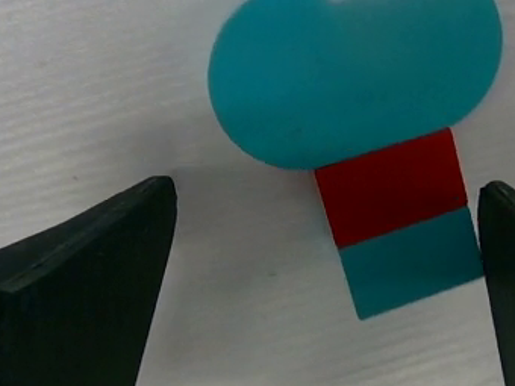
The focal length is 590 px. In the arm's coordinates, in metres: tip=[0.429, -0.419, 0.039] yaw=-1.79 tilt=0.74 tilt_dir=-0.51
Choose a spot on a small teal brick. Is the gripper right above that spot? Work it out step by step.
Small teal brick: pixel (408, 265)
Spot straight below the gripper: (322, 191)
Gap right in the image ≈ 0.015 m
Gap up in the image ≈ -0.011 m
Image right, in the arm's axes = (cos(yaw), sin(yaw)) = (cos(-1.79), sin(-1.79)) = (-0.217, -0.976)
Image up, in the arm's axes = (-sin(yaw), cos(yaw)) = (0.976, -0.217)
Move = gap right × image right + gap up × image up = 0.015 × (-0.217, -0.976) + (-0.011) × (0.976, -0.217) = (-0.014, -0.012) m
New position = tip + move = (0.429, -0.419) + (-0.014, -0.012) = (0.415, -0.431) m
Distance to move = √((-0.014)² + (-0.012)²) = 0.018 m
Lined up (within 0.02 m)? 0.018 < 0.02, so yes
